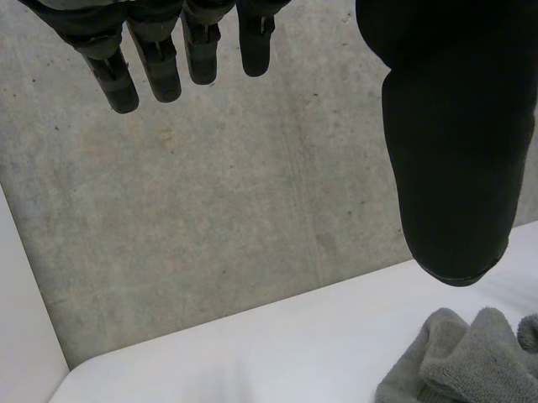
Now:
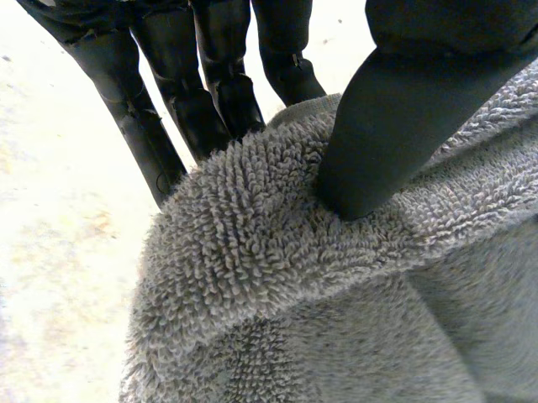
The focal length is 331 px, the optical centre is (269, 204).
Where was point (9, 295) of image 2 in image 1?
[79, 182]
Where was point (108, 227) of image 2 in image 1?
[169, 143]
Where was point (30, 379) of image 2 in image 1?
[88, 253]
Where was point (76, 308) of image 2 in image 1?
[132, 206]
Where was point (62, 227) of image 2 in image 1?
[130, 134]
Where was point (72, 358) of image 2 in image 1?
[122, 245]
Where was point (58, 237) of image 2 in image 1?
[126, 142]
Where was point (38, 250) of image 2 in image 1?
[107, 149]
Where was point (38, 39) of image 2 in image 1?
out of view
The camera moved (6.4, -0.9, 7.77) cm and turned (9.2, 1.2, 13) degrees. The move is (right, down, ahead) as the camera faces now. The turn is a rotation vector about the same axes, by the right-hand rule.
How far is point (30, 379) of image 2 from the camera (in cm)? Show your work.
Match in image 1: (88, 253)
Lens distortion: small
With the camera's turn undone = (88, 253) rotated by (-9.2, -1.2, -13) degrees = (93, 353)
Disparity in x = 93 − 30 = 63 px
Pixels from centre = 93 − 269 = -176 px
Depth = (focal length × move right − pixels from centre × move ahead) ÷ disparity = (331 × 6.4 − (-176) × 7.77) ÷ 63 = (2118.4 − (-1367.52)) ÷ 63 = 3485.92 ÷ 63 = 55.3 cm
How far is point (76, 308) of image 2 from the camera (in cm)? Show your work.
Match in image 1: (132, 206)
Lens distortion: small
With the camera's turn undone = (132, 206) rotated by (-9.2, -1.2, -13) degrees = (131, 292)
Disparity in x = 131 − 76 = 55 px
Pixels from centre = 131 − 269 = -138 px
Depth = (focal length × move right − pixels from centre × move ahead) ÷ disparity = (331 × 6.4 − (-138) × 7.77) ÷ 55 = (2118.4 − (-1072.26)) ÷ 55 = 3190.66 ÷ 55 = 58.0 cm
